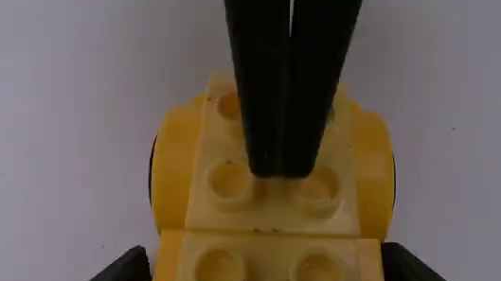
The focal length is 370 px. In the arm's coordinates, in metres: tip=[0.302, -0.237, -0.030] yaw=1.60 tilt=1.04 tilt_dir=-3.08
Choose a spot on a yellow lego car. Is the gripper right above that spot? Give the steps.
Yellow lego car: pixel (267, 218)
Spot straight below the gripper: (265, 265)
Offset right in the image ≈ 0.002 m
Offset up in the image ≈ -0.001 m
Image right, in the arm's axes = (cos(yaw), sin(yaw)) = (cos(1.60), sin(1.60)) = (-0.029, 1.000)
Image up, in the arm's axes = (-sin(yaw), cos(yaw)) = (-1.000, -0.029)
Move = offset right × image right + offset up × image up = 0.002 × (-0.029, 1.000) + (-0.001) × (-1.000, -0.029) = (0.001, 0.002) m
Target = tip + move = (0.302, -0.237) + (0.001, 0.002) = (0.303, -0.235) m
Distance to move = √(0.001² + 0.002²) = 0.002 m
Lined up (within 0.02 m)? 0.002 < 0.02, so yes
